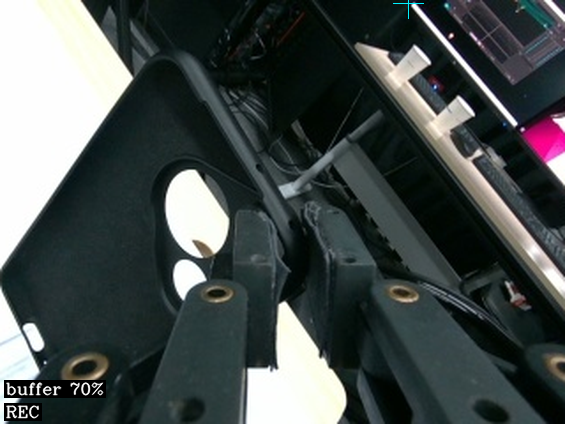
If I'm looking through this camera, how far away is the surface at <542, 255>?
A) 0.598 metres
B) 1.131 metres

B

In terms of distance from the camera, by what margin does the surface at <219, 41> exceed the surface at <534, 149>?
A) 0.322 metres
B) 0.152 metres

A

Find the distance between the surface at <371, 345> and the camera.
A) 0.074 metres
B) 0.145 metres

A

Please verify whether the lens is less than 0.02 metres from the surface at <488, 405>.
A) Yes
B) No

B

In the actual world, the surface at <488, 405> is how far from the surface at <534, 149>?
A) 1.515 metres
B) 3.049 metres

A

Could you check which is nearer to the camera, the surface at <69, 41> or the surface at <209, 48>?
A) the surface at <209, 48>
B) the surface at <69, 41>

B

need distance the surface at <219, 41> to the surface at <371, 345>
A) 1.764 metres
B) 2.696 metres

A

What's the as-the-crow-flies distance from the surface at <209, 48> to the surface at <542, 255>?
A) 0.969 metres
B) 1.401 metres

B

